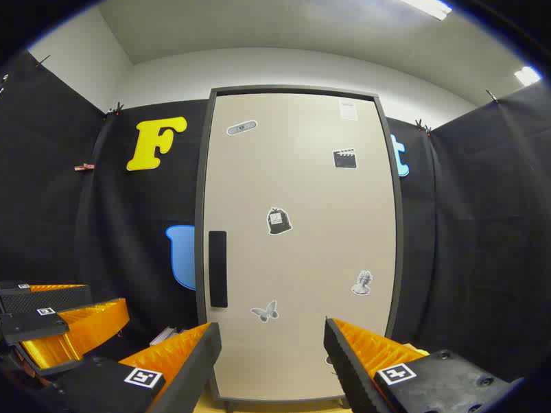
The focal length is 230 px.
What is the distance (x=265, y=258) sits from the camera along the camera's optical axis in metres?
0.364

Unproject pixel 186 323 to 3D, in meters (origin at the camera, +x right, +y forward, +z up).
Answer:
(-0.388, 0.773, -0.574)

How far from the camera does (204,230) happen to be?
1.241ft

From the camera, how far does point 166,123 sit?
94.1cm

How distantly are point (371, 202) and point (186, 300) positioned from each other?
0.829m

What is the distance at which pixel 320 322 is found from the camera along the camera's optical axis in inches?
13.37

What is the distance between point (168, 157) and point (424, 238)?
1374 mm

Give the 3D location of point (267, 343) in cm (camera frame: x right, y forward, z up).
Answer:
(-1.2, 33.5, -28.9)

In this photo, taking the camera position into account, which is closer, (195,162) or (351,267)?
(351,267)

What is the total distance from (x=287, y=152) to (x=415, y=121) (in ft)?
4.377

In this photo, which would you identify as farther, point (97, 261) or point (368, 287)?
point (97, 261)

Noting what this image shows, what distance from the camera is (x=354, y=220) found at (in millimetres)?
371

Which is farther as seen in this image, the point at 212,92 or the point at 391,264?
the point at 212,92

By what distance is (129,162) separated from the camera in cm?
88.3

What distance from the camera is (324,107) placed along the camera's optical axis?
41.9 centimetres

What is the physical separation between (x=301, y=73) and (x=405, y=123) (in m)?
0.756

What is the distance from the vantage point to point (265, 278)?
0.358 meters

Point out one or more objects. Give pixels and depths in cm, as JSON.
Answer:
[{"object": "cabinet", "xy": [300, 246], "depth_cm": 36.6}, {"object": "black handle", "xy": [217, 269], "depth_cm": 35.9}]
